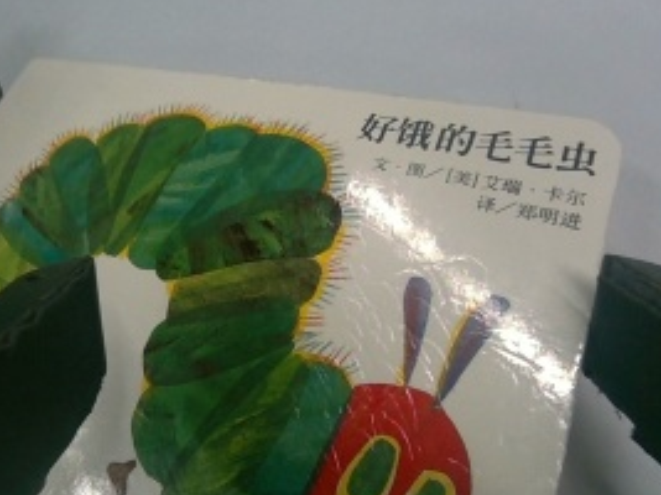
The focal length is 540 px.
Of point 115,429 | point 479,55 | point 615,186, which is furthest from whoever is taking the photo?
point 479,55

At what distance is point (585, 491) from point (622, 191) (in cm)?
6.9

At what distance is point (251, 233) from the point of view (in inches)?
5.21

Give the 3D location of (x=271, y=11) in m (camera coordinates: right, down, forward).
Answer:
(-0.021, -0.083, 0.187)

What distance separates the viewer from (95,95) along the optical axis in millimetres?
162

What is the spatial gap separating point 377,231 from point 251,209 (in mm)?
32

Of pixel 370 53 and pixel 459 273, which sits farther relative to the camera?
pixel 370 53

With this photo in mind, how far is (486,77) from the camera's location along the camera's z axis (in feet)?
0.513

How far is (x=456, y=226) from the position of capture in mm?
126

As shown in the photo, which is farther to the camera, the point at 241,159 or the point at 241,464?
the point at 241,159

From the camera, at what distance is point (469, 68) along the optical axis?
159mm

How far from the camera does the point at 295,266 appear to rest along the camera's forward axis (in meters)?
0.127

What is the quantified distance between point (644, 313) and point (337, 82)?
0.374ft

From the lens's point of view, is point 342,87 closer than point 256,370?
No

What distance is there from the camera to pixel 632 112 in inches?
5.63

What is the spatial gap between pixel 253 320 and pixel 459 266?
4.8 cm

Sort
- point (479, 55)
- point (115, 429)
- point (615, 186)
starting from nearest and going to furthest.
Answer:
point (115, 429)
point (615, 186)
point (479, 55)

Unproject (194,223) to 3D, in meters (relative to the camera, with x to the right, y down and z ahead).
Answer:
(-0.035, -0.006, 0.136)

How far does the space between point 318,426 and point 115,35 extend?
16.6cm

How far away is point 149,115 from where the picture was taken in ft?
0.506

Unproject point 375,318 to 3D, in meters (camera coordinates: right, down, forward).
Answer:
(0.009, 0.015, 0.119)

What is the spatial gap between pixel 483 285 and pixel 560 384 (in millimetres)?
29

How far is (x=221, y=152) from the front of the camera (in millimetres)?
145
